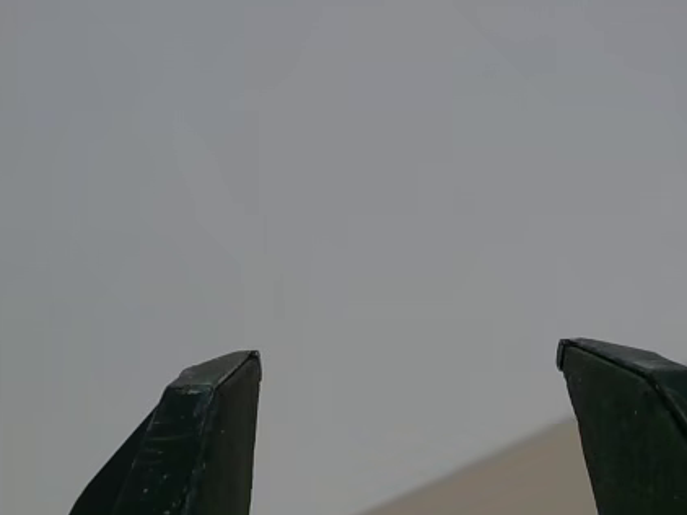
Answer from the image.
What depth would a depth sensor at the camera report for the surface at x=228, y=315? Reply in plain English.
That's 0.557 meters.
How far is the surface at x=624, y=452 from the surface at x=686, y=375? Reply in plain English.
~0.014 meters
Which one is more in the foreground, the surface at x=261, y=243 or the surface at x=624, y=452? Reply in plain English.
Looks like the surface at x=624, y=452.
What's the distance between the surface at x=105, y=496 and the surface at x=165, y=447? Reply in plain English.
Around 0.008 meters.
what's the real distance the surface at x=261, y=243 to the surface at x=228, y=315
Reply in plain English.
~0.068 meters
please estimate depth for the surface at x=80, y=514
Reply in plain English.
0.062 meters from the camera.
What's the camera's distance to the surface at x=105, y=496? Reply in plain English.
It's 0.063 meters away.
